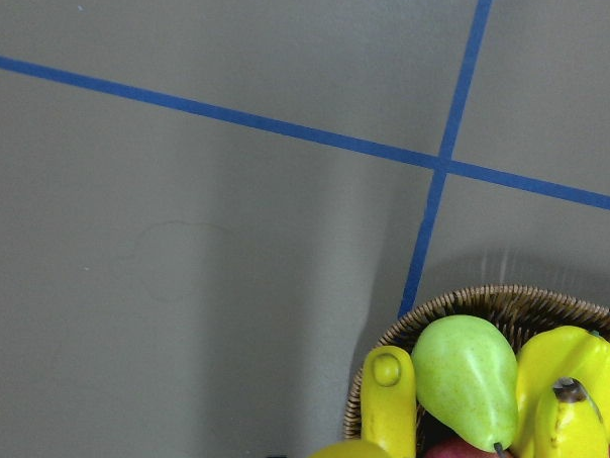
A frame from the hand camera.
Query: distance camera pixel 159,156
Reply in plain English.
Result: The camera's distance to pixel 159,156 comes out to 38.7 centimeters.
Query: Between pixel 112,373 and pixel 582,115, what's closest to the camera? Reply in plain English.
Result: Of pixel 112,373 and pixel 582,115, the one in front from the camera's view is pixel 582,115.
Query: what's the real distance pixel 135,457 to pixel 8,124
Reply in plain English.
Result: The actual distance between pixel 135,457 and pixel 8,124 is close to 31.0 centimeters.
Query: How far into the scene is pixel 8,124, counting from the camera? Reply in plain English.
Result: From the look of it, pixel 8,124 is 39.9 centimeters from the camera.
